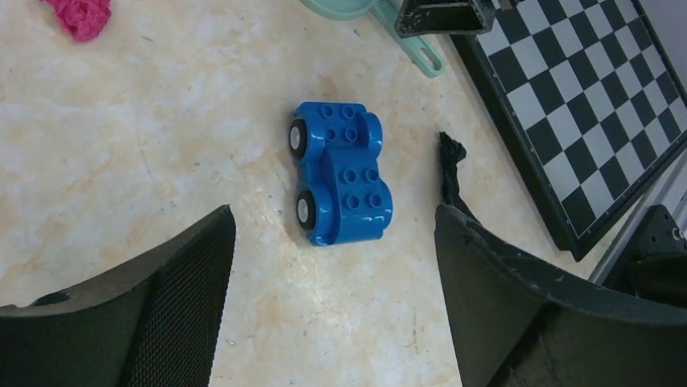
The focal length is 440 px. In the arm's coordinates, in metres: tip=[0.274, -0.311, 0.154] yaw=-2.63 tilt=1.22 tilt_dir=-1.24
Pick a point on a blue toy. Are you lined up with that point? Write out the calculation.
Blue toy: at (341, 174)
Going straight down, the gripper lands at: (235, 254)
Gap right in the image: about 0.051 m
Gap up in the image: about 0.047 m
Image right, in the arm's axes = (cos(yaw), sin(yaw)) = (cos(-2.63), sin(-2.63)) = (-0.872, -0.490)
Image up, in the arm's axes = (-sin(yaw), cos(yaw)) = (0.490, -0.872)
Move = gap right * image right + gap up * image up = 0.051 * (-0.872, -0.490) + 0.047 * (0.490, -0.872) = (-0.021, -0.066) m
Goal = tip + move = (0.274, -0.311) + (-0.021, -0.066) = (0.253, -0.377) m
Distance to move = sqrt((-0.021)^2 + (-0.066)^2) = 0.069 m
Lined up (within 0.02 m)? 0.069 >= 0.02, so no
